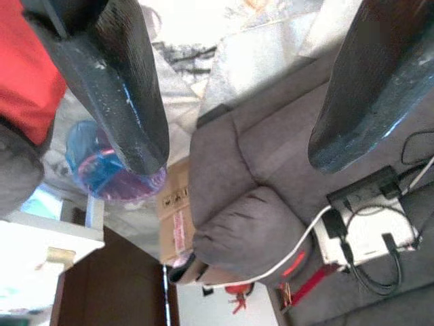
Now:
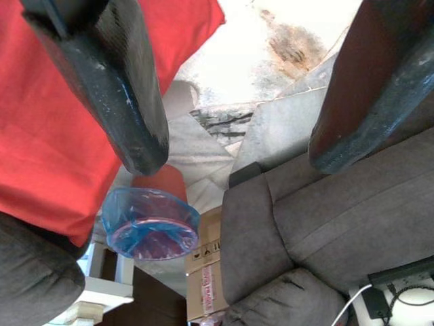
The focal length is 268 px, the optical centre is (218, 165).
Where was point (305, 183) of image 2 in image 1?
[268, 114]
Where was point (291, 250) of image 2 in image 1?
[255, 173]
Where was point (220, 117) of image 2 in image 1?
[184, 51]
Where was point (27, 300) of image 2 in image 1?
out of view
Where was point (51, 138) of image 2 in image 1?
out of view
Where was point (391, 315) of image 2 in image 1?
[347, 233]
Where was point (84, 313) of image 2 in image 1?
[54, 257]
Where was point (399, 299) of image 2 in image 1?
[354, 218]
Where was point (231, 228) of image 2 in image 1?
[199, 163]
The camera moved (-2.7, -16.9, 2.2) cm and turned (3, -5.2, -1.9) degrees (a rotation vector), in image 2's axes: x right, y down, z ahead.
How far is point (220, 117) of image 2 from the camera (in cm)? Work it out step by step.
In image 1: (184, 51)
Lens distortion: small
Corrected for the turn = (184, 51) rotated by (-3, 5.2, 1.9) degrees = (212, 67)
Shift in y = 67 - 117 = -50 px
Pixels from centre = 67 - 165 = -98 px
Depth = (focal length * move down - pixels from centre * move ahead) / shift = (268 * (-16.9) - (-98) * 2.2) / (-50) = (-4529.2 - (-215.6)) / (-50) = -4313.6 / (-50) = 86.3 cm
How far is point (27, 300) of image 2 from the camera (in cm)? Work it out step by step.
In image 1: out of view, so can't triangulate
Depth by eye: about 35.9 cm
